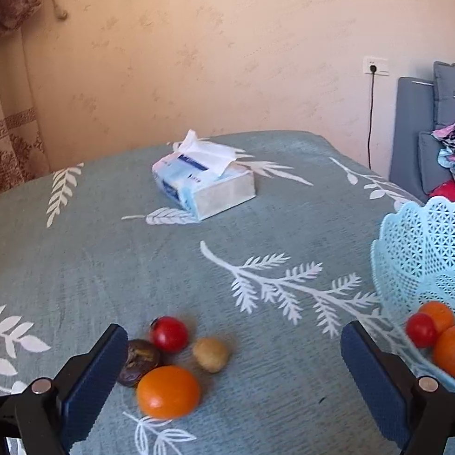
Measured across, the red tomato @ (168,332) comes to 30 mm.
Between the red tomato @ (168,332) and the tissue box, the nearer to the camera turns out to be the red tomato.
Checking the orange @ (168,391) against the dark wrinkled fruit @ (145,356), the one with less depth is the orange.
